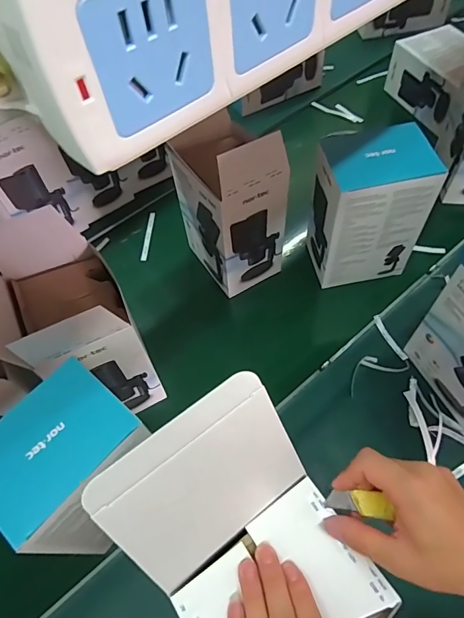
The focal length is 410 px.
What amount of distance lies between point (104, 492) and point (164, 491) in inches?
1.81

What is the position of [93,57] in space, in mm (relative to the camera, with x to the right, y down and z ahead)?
(-32, -58, 95)

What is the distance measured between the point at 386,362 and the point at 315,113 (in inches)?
27.73

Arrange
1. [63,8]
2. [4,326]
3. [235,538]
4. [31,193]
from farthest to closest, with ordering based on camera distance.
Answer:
[31,193] > [4,326] > [235,538] > [63,8]

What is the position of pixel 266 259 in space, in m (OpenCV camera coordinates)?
(0.060, -0.086, 0.721)

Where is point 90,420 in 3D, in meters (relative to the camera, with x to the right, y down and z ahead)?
(-0.141, 0.111, 0.414)

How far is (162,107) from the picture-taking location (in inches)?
4.57

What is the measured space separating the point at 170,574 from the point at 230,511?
64 mm

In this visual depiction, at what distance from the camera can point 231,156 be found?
507 millimetres

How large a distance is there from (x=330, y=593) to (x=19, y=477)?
292 millimetres

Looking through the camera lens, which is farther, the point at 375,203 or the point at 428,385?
the point at 428,385

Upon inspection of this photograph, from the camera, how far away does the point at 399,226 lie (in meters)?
0.62

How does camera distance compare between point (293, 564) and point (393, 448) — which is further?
point (393, 448)

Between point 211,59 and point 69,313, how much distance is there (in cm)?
42.9

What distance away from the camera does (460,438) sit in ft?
1.94

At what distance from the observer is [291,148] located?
1116mm

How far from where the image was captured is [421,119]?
3.177 feet

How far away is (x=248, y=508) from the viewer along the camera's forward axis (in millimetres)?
348

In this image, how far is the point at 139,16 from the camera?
96mm

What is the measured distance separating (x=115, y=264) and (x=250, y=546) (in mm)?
595

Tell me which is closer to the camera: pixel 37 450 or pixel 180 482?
pixel 180 482

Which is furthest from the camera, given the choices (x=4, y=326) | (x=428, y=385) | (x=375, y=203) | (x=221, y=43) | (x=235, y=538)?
(x=428, y=385)

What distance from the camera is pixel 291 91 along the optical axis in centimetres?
101.5
